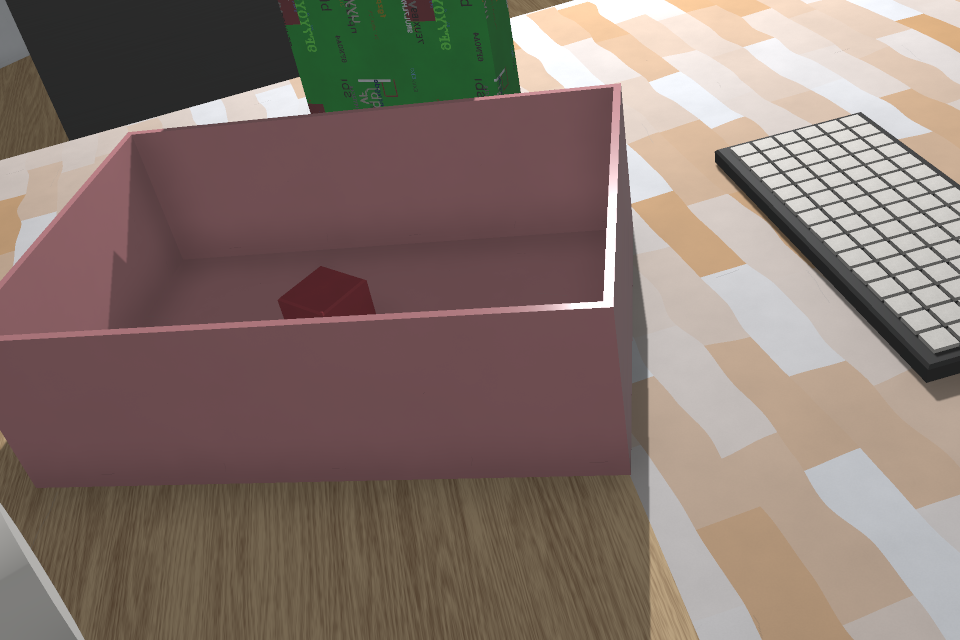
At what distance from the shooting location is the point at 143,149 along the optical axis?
775mm

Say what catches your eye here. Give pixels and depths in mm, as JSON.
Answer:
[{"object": "keyboard", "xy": [867, 227], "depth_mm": 694}]

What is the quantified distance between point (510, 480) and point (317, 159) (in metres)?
0.316

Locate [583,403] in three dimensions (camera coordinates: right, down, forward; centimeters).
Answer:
(5.6, 4.5, 53.8)

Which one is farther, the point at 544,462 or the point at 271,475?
the point at 271,475

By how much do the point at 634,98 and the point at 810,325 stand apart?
0.377 m

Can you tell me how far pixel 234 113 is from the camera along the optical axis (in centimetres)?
107.7

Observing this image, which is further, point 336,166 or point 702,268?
point 336,166

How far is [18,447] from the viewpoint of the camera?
2.032 feet

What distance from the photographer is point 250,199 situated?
79.2 cm

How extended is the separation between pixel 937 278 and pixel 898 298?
0.033 meters

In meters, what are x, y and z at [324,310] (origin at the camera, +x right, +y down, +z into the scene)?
(-0.104, -0.006, 0.664)

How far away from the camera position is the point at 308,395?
0.560 m

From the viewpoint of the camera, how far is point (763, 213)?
756 millimetres

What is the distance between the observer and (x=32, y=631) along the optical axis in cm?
36.1

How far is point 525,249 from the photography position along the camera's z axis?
764 millimetres

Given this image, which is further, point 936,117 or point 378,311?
point 936,117

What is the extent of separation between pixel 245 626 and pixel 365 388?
140 millimetres
